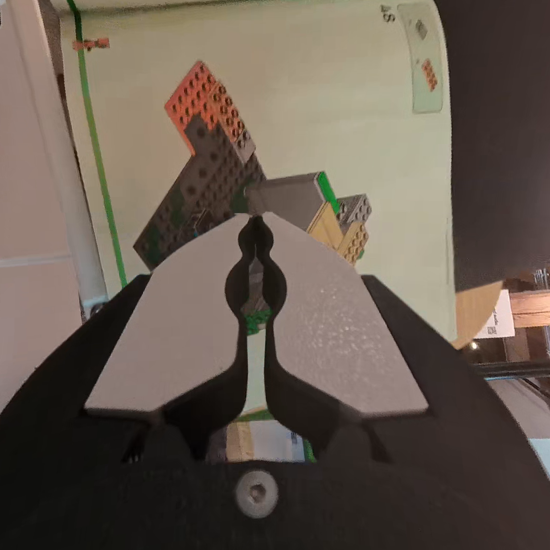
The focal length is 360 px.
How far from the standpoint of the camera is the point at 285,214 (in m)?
0.169

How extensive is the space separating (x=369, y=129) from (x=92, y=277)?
0.145 m

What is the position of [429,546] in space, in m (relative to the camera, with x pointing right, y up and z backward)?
(0.019, -0.033, -0.050)

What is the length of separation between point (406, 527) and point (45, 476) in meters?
0.052

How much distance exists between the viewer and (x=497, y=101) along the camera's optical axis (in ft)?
0.642

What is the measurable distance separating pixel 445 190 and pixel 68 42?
0.627 ft

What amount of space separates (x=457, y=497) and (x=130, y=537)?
0.044m

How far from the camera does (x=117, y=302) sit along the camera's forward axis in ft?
0.282

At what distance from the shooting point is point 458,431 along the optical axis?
0.215 feet

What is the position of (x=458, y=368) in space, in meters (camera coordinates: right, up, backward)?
(0.036, -0.018, -0.076)

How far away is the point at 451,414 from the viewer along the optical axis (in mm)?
68

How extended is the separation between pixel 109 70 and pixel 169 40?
0.029 meters

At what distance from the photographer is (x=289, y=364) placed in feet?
0.244

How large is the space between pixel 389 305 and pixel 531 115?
7.61 inches

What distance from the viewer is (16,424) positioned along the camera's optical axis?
2.44 inches

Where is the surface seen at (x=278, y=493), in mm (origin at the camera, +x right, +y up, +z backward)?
(0, -30, -54)

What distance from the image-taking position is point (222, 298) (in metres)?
0.088

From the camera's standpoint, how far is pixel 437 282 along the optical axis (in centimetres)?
20.7
